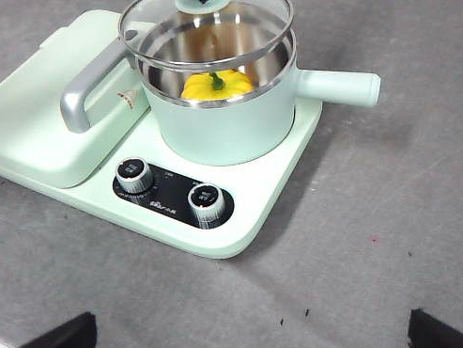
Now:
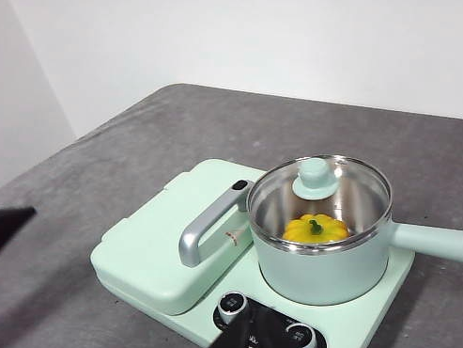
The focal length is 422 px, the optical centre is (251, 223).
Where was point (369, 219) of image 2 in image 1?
[273, 69]
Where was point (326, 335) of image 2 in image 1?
[233, 193]
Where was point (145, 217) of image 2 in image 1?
[18, 81]
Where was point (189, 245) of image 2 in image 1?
[72, 107]
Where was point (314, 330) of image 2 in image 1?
[220, 189]
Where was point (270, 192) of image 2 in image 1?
[163, 42]
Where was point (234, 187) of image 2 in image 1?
[122, 37]
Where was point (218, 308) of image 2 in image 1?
[117, 176]
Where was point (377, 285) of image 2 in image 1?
[283, 142]
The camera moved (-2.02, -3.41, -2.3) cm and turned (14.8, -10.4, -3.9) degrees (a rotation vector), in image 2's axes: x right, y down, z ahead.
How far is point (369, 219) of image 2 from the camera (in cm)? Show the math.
Match in image 1: (273, 69)
Lens distortion: small
Corrected for the turn = (273, 69) rotated by (-14.8, 10.4, 3.9) degrees = (355, 186)
Shift in y = 186 - 219 = -33 px
Pixels from centre = 186 - 223 = -37 px
Depth = (focal length * move down - pixels from centre * move ahead) / shift = (422 * (-3.41) - (-37) * (-2.3)) / (-33) = (-1439.02 - 85.1) / (-33) = -1524.12 / (-33) = 46.2 cm
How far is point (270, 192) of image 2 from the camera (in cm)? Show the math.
Match in image 1: (163, 42)
Lens distortion: small
Corrected for the turn = (163, 42) rotated by (-14.8, 10.4, 3.9) degrees = (252, 160)
Shift in y = 160 - 192 = -32 px
Pixels from centre = 160 - 223 = -63 px
Depth = (focal length * move down - pixels from centre * move ahead) / shift = (422 * (-3.41) - (-63) * (-2.3)) / (-32) = (-1439.02 - 144.9) / (-32) = -1583.92 / (-32) = 49.5 cm
